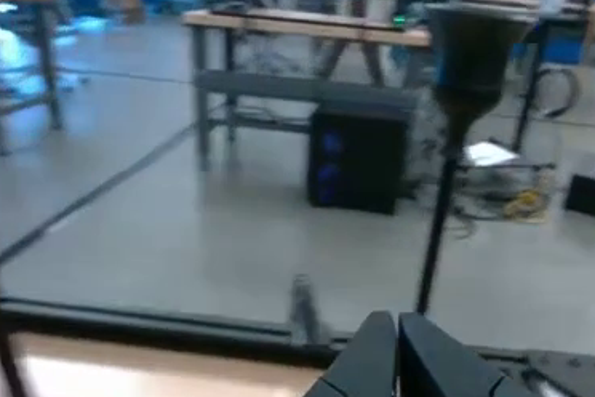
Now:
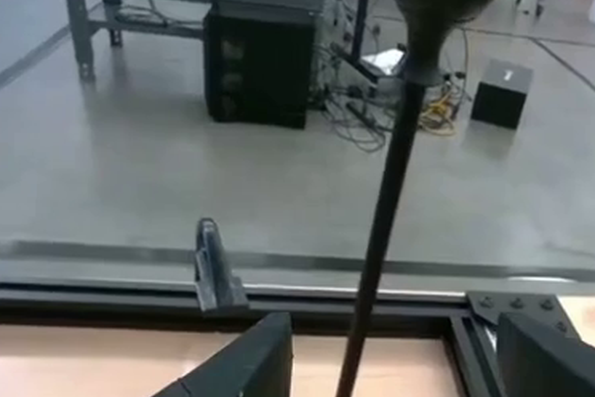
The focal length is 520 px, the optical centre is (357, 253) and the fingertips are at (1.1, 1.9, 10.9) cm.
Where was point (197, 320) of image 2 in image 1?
[288, 356]
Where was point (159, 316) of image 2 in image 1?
[258, 350]
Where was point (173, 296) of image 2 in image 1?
[271, 334]
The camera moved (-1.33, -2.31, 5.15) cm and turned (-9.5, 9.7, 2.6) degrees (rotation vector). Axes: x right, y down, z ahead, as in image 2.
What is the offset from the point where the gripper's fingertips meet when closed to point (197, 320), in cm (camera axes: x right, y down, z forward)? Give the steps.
In image 1: (288, 356)
Lens distortion: small
Corrected for the turn = (288, 356) rotated by (9.5, -9.7, -2.6) degrees = (201, 276)
Shift in y = 276 − 320 = -44 px
Pixels from centre = 276 − 253 = 23 px
Depth = (focal length × move down − pixels from centre × move ahead) / shift = (520 × (-2.31) − 23 × 5.15) / (-44) = (-1201.2 − 118.45) / (-44) = -1319.65 / (-44) = 30.0 cm
Right of the camera = (x − centre x) × depth / focal length = (197 − 357) × 30.0 / 520 = -9.2 cm
Down from the camera = (y − centre y) × depth / focal length = (320 − 253) × 30.0 / 520 = 3.9 cm
Offset = (right, down, depth) − fingertips = (-9.2, 3.9, 30.0) − (1.1, 1.9, 10.9) = (-10.3, 2.0, 19.1) cm
Between the fingers? no
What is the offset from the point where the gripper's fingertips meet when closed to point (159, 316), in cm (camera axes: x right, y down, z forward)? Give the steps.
In image 1: (258, 350)
Lens distortion: small
Corrected for the turn = (258, 350) rotated by (9.5, -9.7, -2.6) degrees = (168, 272)
Shift in y = 272 − 316 = -44 px
Pixels from centre = 272 − 253 = 19 px
Depth = (focal length × move down − pixels from centre × move ahead) / shift = (520 × (-2.31) − 19 × 5.15) / (-44) = (-1201.2 − 97.85) / (-44) = -1299.05 / (-44) = 29.5 cm
Right of the camera = (x − centre x) × depth / focal length = (159 − 357) × 29.5 / 520 = -11.2 cm
Down from the camera = (y − centre y) × depth / focal length = (316 − 253) × 29.5 / 520 = 3.6 cm
Offset = (right, down, depth) − fingertips = (-11.2, 3.6, 29.5) − (1.1, 1.9, 10.9) = (-12.3, 1.7, 18.6) cm
Between the fingers? no
